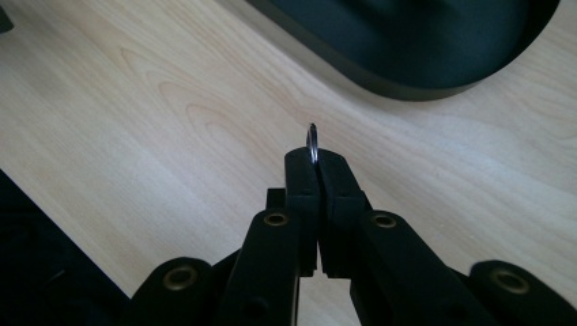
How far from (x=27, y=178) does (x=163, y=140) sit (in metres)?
0.12

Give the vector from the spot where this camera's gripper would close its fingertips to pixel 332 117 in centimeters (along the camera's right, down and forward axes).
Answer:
(2.4, -4.2, 10.2)

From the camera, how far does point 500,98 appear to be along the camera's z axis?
7.99 inches

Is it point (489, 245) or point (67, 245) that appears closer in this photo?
point (489, 245)

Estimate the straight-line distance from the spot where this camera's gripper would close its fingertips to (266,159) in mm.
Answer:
109

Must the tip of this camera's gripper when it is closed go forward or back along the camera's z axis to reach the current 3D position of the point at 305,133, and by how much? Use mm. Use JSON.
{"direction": "forward", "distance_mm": 103}

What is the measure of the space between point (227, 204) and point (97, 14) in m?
0.19

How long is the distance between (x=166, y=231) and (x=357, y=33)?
0.20 m

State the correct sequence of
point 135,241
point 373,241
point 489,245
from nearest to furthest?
1. point 373,241
2. point 489,245
3. point 135,241

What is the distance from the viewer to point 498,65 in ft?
0.65

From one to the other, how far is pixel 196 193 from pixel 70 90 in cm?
13.9

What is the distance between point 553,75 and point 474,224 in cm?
11.6

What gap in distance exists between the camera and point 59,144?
237 mm

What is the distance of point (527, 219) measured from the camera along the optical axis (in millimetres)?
195

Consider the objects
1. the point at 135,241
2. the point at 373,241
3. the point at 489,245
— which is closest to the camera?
the point at 373,241

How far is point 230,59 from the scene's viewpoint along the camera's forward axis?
227 mm

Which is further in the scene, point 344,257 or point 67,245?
point 67,245

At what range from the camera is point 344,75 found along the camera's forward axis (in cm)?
21.3

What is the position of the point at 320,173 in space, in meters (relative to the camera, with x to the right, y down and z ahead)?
(0.011, 0.003, 0.097)

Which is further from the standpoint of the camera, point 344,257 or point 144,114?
point 144,114

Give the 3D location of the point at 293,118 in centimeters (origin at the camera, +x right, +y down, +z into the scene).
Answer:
(0.4, -3.3, 21.8)

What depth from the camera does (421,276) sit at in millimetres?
56

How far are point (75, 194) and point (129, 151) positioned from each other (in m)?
0.06

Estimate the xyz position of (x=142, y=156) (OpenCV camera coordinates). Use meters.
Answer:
(-0.112, -0.005, 0.228)

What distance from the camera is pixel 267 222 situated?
0.241 ft

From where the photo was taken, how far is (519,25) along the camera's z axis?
0.658ft

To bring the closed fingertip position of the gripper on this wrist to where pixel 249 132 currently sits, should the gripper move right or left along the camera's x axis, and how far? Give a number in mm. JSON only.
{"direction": "left", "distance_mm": 37}
